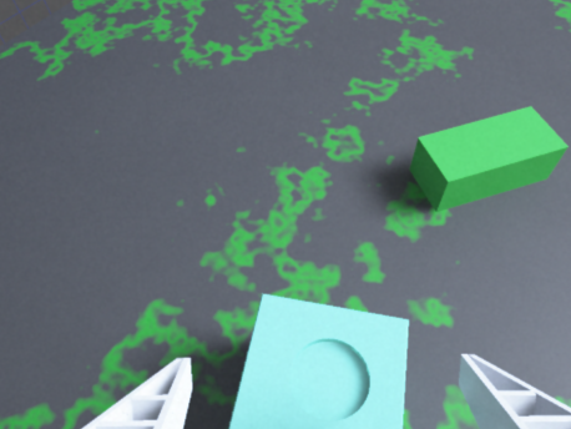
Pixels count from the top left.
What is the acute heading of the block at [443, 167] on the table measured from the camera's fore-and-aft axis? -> 75°
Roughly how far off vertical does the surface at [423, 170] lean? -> 0°
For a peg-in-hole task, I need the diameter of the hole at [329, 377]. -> 0.027m
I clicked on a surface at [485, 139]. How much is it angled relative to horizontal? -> 0°
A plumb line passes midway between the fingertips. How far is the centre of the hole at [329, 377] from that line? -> 0.010m
